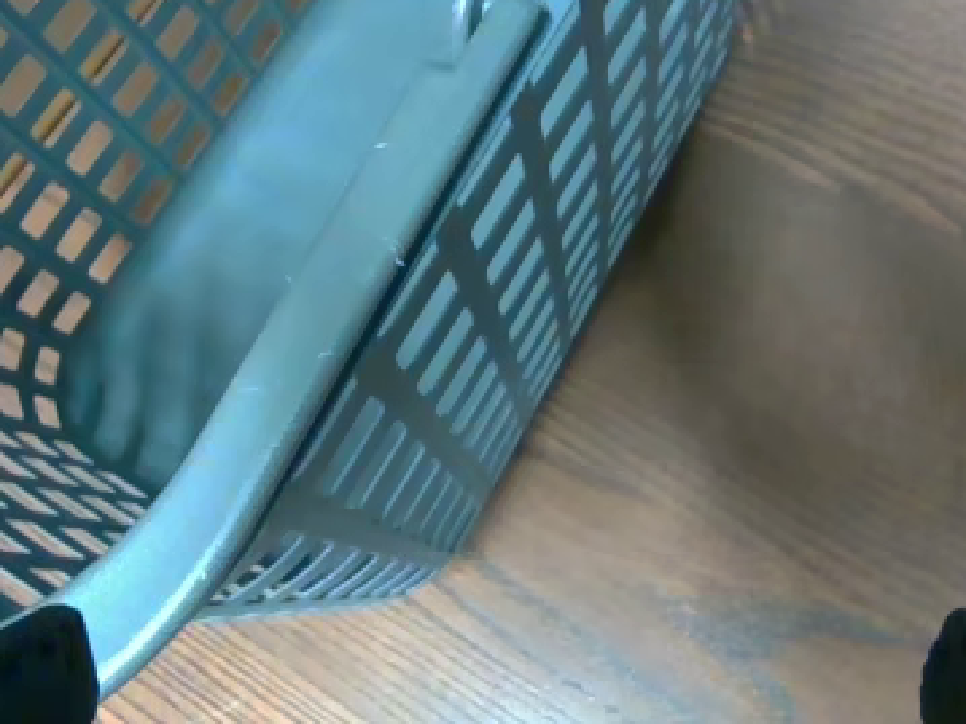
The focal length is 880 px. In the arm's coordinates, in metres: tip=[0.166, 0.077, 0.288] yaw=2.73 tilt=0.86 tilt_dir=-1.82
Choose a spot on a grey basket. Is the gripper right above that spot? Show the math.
Grey basket: pixel (152, 154)
Going straight down, the gripper lands at: (626, 697)
Error right in the picture: about -0.225 m
Error up in the picture: about 0.253 m
Picture right, in the arm's axes = (cos(yaw), sin(yaw)) = (cos(2.73), sin(2.73)) = (-0.916, 0.400)
Picture up, in the arm's axes = (-sin(yaw), cos(yaw)) = (-0.400, -0.916)
Move = error right * picture right + error up * picture up = -0.225 * (-0.916, 0.400) + 0.253 * (-0.400, -0.916) = (0.105, -0.322) m
Goal = tip + move = (0.166, 0.077) + (0.105, -0.322) = (0.271, -0.245) m
Length of the move = sqrt(0.105^2 + (-0.322)^2) = 0.339 m
Lined up (within 0.02 m)? 0.339 >= 0.02, so no
